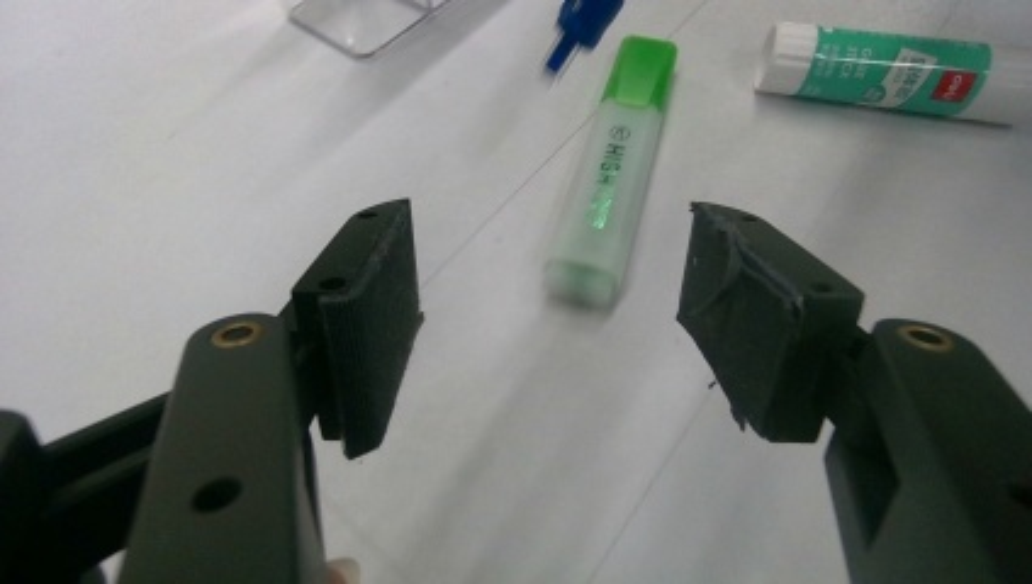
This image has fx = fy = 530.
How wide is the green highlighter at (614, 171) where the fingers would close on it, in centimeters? 2.4 cm or so.
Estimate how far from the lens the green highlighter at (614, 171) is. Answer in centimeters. 17.7 cm or so.
